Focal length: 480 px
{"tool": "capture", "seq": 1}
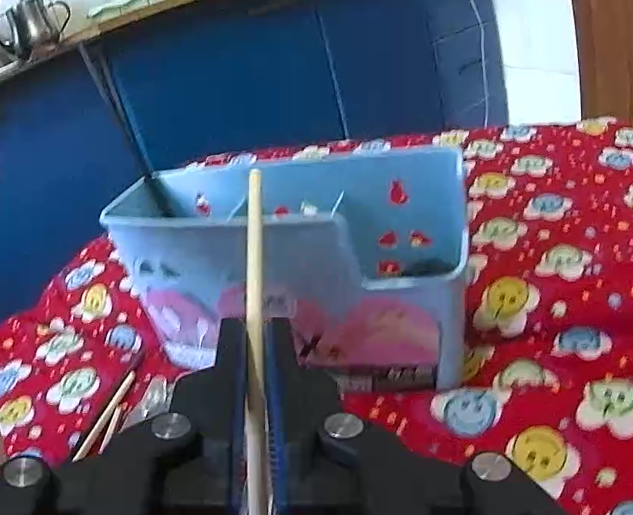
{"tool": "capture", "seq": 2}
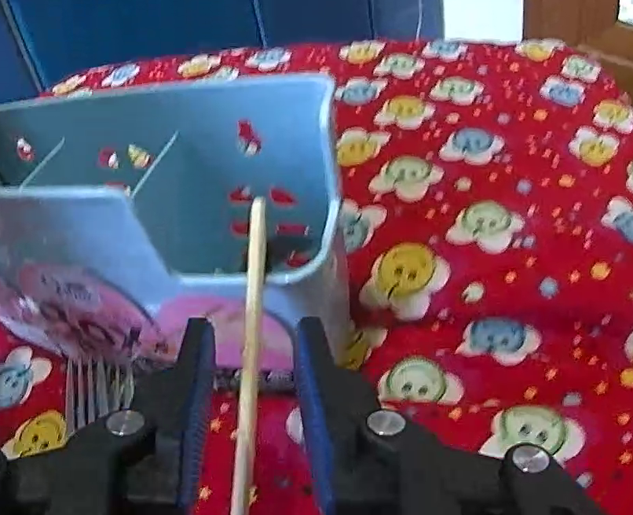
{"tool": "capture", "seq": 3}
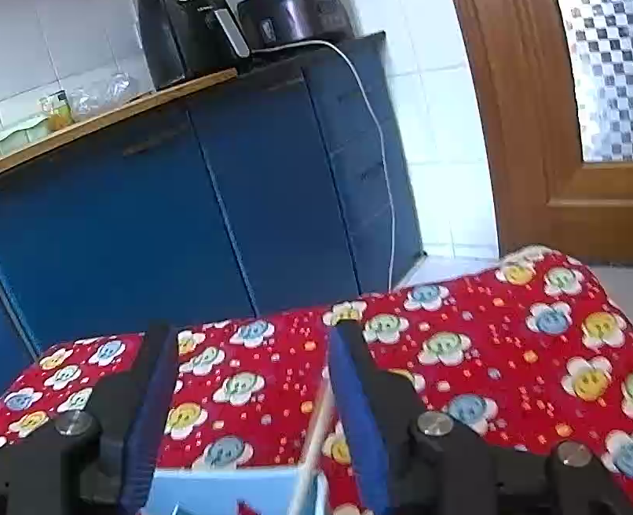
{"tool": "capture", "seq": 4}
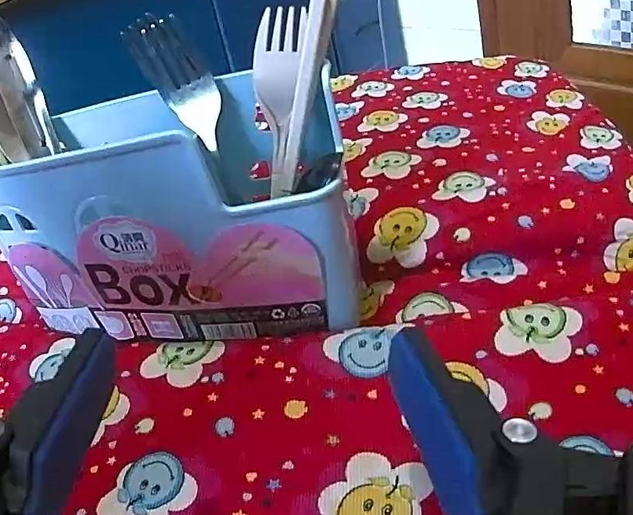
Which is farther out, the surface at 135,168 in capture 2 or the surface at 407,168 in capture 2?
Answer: the surface at 407,168 in capture 2
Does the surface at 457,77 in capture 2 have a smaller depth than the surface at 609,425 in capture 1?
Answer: no
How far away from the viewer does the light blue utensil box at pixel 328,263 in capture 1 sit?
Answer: 21.2 cm
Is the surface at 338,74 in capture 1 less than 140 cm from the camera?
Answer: yes
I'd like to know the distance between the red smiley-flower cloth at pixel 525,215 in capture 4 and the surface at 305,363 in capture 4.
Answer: 14.7 cm
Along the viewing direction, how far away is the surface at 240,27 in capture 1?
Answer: 83.6 cm
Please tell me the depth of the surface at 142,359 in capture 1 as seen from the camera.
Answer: 31.1 cm
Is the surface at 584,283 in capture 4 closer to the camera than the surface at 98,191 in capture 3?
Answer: yes
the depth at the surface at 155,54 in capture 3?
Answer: 114.9 cm
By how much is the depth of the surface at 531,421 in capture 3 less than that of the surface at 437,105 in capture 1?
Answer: 103.3 cm
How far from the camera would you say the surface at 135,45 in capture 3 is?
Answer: 129.4 cm
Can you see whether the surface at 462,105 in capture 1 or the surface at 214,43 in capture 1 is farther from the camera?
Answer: the surface at 462,105 in capture 1
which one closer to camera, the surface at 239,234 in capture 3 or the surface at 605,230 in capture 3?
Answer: the surface at 239,234 in capture 3
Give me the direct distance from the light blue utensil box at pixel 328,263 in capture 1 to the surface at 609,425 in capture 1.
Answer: 15.9 cm
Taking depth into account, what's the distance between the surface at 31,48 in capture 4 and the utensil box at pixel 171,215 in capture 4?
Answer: 68.7 cm
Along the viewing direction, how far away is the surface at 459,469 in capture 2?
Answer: 7.6 cm
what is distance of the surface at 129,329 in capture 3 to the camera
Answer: 83.2 cm
